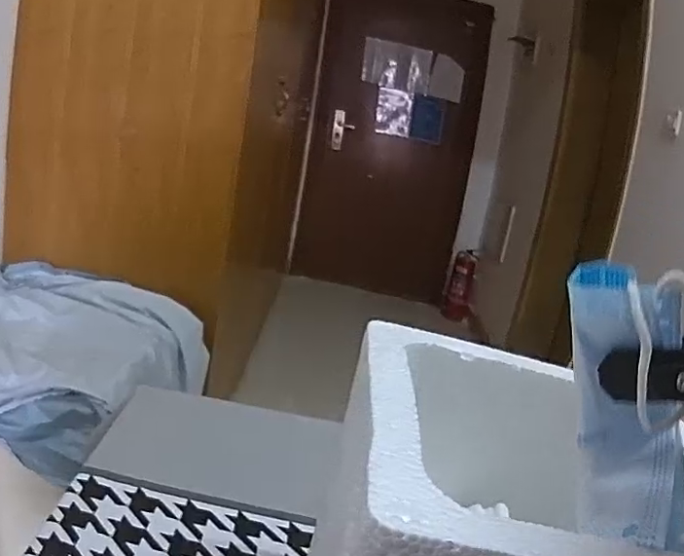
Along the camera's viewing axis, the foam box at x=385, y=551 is 0.14 m out.
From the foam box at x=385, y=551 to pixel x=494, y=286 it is 3.41 m.
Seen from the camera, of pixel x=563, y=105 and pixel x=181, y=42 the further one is pixel x=563, y=105.
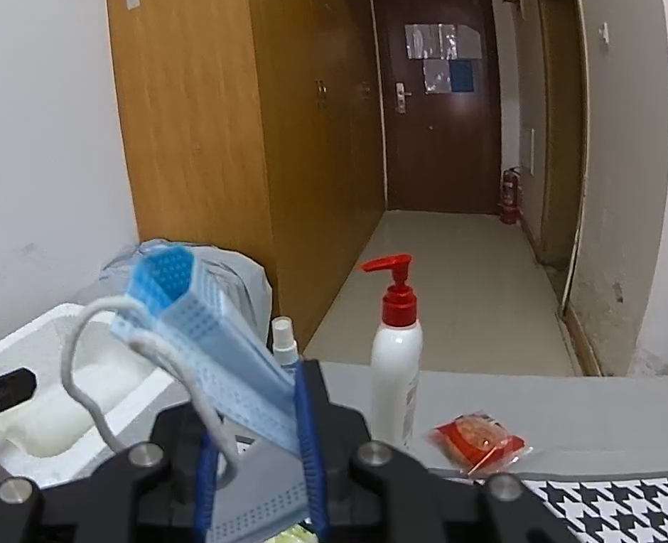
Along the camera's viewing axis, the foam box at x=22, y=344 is 0.29 m out.
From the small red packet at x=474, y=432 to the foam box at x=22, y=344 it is 0.41 m.
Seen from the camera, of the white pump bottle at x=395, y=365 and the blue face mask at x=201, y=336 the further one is the white pump bottle.
